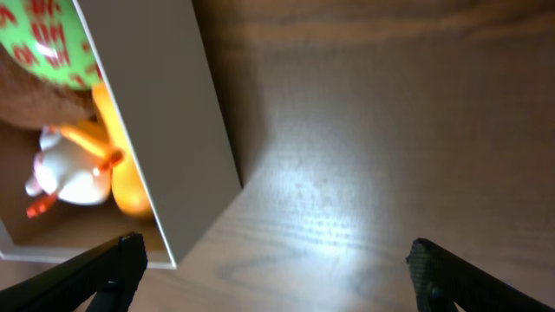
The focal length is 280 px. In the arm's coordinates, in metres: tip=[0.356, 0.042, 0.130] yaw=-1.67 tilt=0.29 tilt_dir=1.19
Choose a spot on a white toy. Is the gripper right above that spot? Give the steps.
White toy: at (66, 178)
Where the gripper would land: (324, 139)
Offset right in the image: about -0.177 m
Offset up in the image: about -0.021 m
Image right, in the arm's axes = (cos(yaw), sin(yaw)) = (cos(-1.67), sin(-1.67)) = (-0.099, -0.995)
Image up, in the arm's axes = (-sin(yaw), cos(yaw)) = (0.995, -0.099)
Move = offset right * image right + offset up * image up = -0.177 * (-0.099, -0.995) + (-0.021) * (0.995, -0.099) = (-0.003, 0.178) m
Goal = tip + move = (0.356, 0.042) + (-0.003, 0.178) = (0.353, 0.220) m
Length of the move = sqrt((-0.003)^2 + 0.178^2) = 0.178 m
Lined up (within 0.02 m)? 0.178 >= 0.02, so no
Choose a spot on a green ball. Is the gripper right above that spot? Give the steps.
Green ball: at (43, 37)
Where the gripper would land: (324, 139)
Offset right in the image: about -0.132 m
Offset up in the image: about 0.073 m
Image right, in the arm's axes = (cos(yaw), sin(yaw)) = (cos(-1.67), sin(-1.67)) = (-0.099, -0.995)
Image up, in the arm's axes = (-sin(yaw), cos(yaw)) = (0.995, -0.099)
Move = offset right * image right + offset up * image up = -0.132 * (-0.099, -0.995) + 0.073 * (0.995, -0.099) = (0.086, 0.124) m
Goal = tip + move = (0.356, 0.042) + (0.086, 0.124) = (0.442, 0.166) m
Length of the move = sqrt(0.086^2 + 0.124^2) = 0.151 m
Lined up (within 0.02 m)? 0.151 >= 0.02, so no
